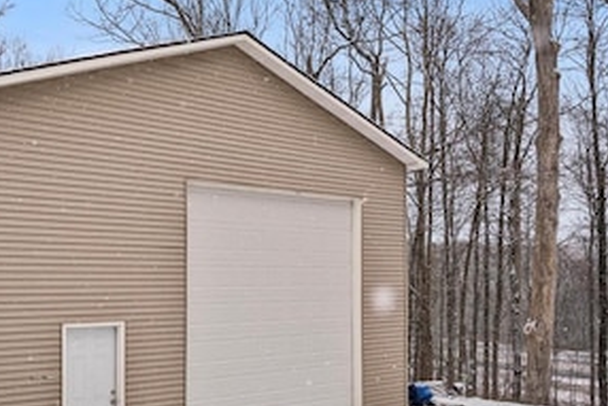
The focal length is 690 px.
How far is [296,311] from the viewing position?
1055 centimetres

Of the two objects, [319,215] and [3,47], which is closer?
[319,215]

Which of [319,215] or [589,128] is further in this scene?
[589,128]

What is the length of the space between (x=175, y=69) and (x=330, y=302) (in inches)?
172

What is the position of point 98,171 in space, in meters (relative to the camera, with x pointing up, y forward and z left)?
(0.40, 8.25, 2.50)

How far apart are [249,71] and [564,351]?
33.7 metres

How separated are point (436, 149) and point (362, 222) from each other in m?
9.93

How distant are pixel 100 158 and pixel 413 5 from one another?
49.1ft

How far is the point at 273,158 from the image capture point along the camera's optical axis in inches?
409

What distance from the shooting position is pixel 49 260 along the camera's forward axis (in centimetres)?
766

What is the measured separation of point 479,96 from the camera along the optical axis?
22.8m

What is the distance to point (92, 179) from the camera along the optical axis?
8.17 meters

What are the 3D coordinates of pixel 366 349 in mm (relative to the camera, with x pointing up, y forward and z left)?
(-2415, 11523, -995)

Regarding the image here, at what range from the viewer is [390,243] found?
12120 millimetres

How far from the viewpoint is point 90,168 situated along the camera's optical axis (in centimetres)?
816

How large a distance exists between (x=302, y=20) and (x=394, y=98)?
3.65 meters

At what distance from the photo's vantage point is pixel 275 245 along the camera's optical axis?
10.4 metres

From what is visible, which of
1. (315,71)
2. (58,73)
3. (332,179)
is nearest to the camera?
(58,73)

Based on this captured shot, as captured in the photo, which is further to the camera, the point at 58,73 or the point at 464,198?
the point at 464,198

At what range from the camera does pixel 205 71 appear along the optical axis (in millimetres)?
9673

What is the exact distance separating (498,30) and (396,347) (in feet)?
43.2

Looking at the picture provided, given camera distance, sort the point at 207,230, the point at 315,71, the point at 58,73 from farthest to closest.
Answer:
the point at 315,71 → the point at 207,230 → the point at 58,73

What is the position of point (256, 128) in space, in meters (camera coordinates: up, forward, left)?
(1.06, 10.23, 0.72)
